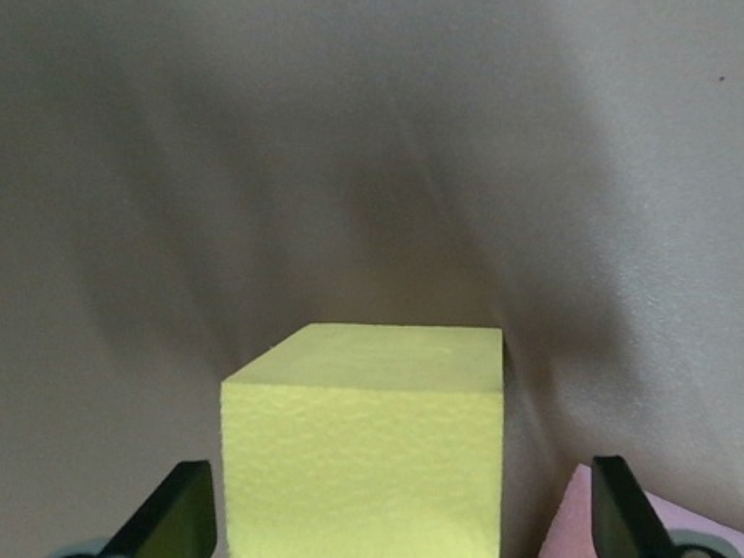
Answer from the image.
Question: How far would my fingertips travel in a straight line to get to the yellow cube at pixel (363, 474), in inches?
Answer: 1.7

